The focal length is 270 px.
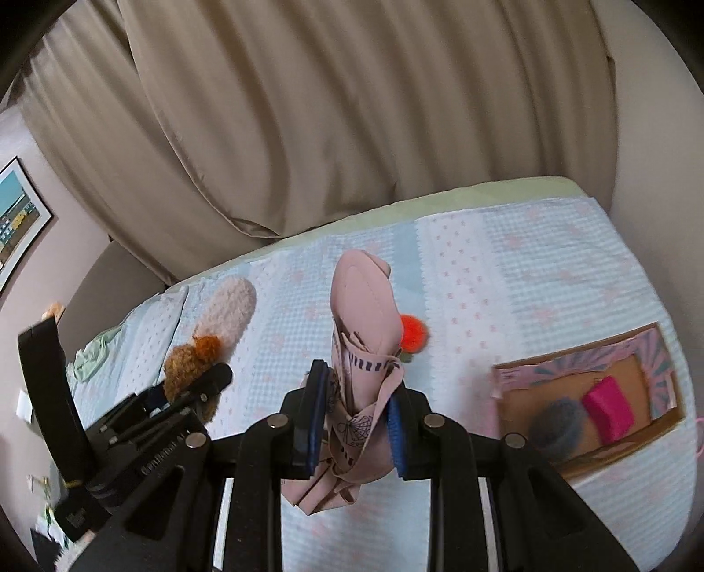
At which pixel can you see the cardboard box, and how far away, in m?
(572,365), 0.282 m

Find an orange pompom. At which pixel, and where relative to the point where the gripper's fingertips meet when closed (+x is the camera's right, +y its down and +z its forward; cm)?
(414, 332), offset (10.7, 2.0, 33.0)

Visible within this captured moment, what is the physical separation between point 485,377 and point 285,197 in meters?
0.745

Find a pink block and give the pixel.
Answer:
[610,409]

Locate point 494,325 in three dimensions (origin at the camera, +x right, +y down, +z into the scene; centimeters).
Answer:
(25.2, 4.5, 42.9)

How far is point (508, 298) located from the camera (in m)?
0.444

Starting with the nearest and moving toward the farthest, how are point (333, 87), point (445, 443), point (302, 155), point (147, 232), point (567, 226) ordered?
1. point (445, 443)
2. point (567, 226)
3. point (333, 87)
4. point (302, 155)
5. point (147, 232)

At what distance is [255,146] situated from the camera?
639mm

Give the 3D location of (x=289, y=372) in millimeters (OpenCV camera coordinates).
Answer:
(-135, 155, 556)

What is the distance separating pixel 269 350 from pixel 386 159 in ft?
2.084

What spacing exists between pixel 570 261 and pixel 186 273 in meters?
1.456

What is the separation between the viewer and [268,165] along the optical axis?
689mm

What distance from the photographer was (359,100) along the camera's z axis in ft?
1.931

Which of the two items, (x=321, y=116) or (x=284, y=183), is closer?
(x=321, y=116)

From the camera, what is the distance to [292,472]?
0.203 ft

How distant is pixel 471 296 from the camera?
18.98 inches

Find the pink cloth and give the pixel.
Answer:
[365, 317]

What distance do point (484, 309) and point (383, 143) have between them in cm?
55.2

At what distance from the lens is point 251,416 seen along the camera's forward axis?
1.703 feet

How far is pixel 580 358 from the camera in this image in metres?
0.267

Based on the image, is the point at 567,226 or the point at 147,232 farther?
the point at 147,232
